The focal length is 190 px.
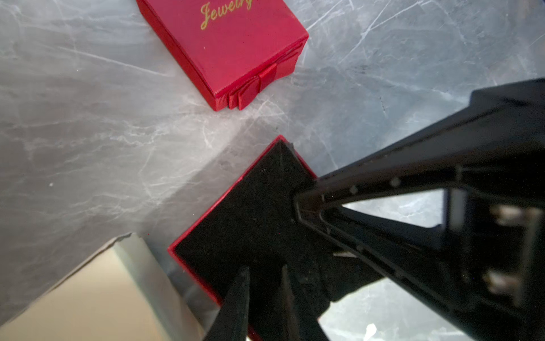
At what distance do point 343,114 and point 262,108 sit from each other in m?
0.070

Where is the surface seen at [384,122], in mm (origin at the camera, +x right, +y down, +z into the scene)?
(106, -37, 172)

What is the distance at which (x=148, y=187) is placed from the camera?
0.120 m

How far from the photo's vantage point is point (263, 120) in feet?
0.476

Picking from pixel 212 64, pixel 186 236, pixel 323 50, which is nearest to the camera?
pixel 186 236

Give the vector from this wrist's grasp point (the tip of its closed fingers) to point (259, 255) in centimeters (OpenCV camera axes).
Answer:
(-0.4, -0.8, 0.2)

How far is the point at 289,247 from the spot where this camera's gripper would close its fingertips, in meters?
0.017

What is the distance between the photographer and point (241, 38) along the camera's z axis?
12.6 centimetres

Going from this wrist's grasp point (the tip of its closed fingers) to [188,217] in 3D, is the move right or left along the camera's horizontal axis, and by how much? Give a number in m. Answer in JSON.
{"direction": "left", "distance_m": 0.050}

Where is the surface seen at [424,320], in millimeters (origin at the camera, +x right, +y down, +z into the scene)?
(127, 115, 153)

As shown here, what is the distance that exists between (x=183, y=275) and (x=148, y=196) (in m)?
0.051

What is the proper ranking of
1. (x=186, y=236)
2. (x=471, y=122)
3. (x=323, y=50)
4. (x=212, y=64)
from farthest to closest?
(x=323, y=50), (x=212, y=64), (x=186, y=236), (x=471, y=122)

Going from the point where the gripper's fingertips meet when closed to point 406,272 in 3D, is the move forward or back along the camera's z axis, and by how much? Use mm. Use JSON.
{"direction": "back", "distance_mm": 25}

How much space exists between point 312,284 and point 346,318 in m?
0.072

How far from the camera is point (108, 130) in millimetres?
120

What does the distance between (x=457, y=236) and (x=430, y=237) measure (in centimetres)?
2.8

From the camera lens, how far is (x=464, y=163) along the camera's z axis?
1.98 inches

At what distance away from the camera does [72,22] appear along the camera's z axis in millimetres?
123

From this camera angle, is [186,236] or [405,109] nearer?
[186,236]

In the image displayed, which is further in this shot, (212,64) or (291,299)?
(212,64)

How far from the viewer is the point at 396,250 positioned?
3.11 inches

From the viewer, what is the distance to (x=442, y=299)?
63 mm

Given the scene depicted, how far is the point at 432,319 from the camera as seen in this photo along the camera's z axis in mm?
155

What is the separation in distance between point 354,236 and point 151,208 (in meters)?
0.116

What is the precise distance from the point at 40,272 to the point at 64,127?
77mm

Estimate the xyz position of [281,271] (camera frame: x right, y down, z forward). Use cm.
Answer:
(0.7, 4.9, 9.6)

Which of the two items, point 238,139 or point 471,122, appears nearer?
point 471,122
